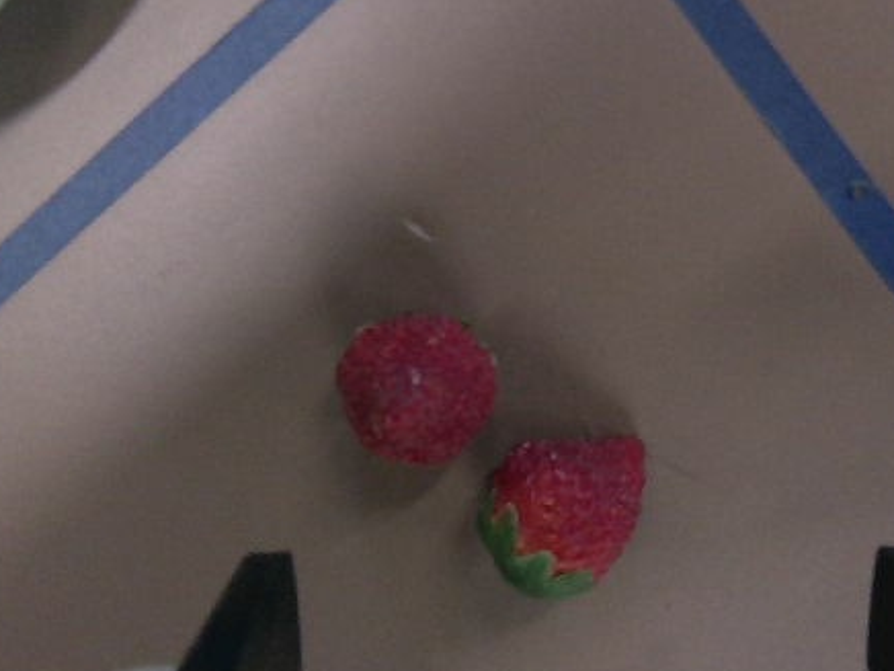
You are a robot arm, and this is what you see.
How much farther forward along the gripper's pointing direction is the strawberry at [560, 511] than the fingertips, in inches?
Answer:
Around 1.0 inches.
